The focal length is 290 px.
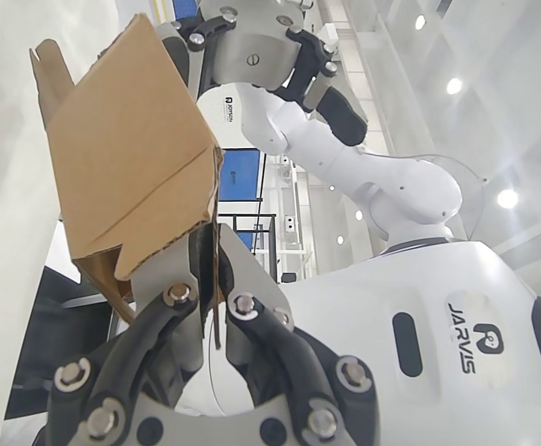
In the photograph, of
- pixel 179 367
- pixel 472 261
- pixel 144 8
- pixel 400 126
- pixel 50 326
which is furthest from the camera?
pixel 400 126

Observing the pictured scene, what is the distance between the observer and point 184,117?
9.8 cm

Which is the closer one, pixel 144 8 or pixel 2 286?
pixel 2 286

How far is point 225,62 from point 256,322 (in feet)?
0.577

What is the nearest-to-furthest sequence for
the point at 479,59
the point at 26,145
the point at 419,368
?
the point at 26,145
the point at 419,368
the point at 479,59

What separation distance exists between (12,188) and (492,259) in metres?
0.563

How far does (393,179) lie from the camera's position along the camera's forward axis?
512 mm

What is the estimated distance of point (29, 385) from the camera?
52.1 centimetres

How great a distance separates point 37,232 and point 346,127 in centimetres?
30.1

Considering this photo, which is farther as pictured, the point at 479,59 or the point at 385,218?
the point at 479,59

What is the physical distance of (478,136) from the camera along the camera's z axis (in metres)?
4.313

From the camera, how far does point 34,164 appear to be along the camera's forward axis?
0.823 feet

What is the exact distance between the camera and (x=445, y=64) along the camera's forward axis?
4.589 metres

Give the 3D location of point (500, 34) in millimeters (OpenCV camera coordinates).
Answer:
(2834, -2327, 3847)

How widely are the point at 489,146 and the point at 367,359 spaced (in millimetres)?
4842

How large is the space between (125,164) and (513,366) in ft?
1.373

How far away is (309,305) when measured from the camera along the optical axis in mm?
428

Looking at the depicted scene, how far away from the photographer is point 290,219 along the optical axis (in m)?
5.690

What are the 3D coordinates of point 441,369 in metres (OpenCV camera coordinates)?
(0.177, 0.152, 0.322)

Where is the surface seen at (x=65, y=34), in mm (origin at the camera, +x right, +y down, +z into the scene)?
(-238, -226, 297)

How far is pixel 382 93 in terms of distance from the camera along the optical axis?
556.0 centimetres

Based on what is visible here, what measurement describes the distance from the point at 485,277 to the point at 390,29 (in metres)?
6.442

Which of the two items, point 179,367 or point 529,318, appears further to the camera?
point 529,318
